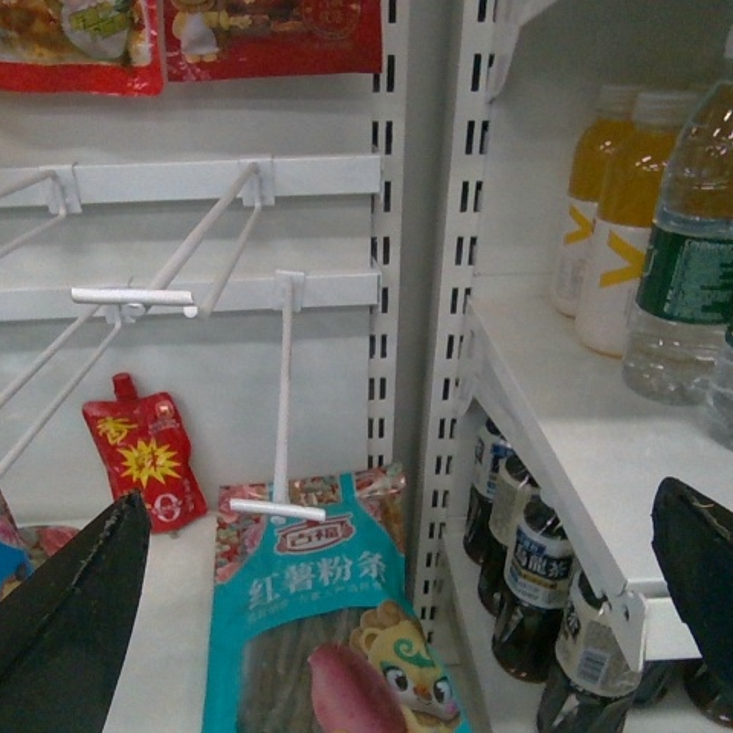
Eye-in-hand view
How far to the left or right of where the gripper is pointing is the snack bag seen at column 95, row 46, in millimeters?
Probably 175 mm left.
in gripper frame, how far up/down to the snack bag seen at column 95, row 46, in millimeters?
Move 56 mm up.
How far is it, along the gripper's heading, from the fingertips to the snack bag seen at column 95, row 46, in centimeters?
About 39.7 cm along the axis.
